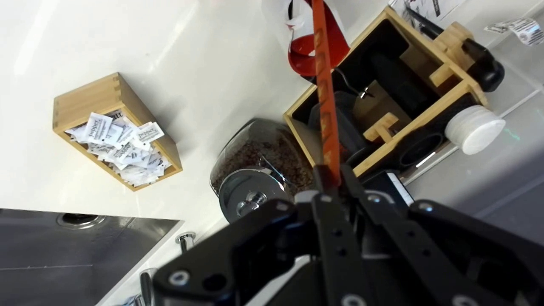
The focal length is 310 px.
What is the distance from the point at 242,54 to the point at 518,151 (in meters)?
0.43

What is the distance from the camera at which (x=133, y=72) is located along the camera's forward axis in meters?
0.42

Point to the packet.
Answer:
(326,102)

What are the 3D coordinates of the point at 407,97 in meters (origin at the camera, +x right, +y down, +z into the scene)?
(0.205, -0.086, 0.480)

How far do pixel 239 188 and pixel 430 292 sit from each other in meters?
0.45

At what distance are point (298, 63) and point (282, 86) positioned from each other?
0.17 m

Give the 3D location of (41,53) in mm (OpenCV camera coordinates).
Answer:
(-271, -117, 362)

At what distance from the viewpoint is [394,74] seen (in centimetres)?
50.2

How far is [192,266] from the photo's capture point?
8.9cm

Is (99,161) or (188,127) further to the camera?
(188,127)

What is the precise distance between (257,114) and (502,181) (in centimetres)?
40.4

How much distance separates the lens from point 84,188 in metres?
0.56

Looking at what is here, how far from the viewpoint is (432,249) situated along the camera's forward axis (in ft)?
0.30

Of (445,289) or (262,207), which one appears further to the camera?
(262,207)

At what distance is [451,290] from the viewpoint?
72 millimetres

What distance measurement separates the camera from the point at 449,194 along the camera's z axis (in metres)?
0.51

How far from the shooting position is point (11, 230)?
34.47 inches

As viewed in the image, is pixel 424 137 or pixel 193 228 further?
pixel 193 228
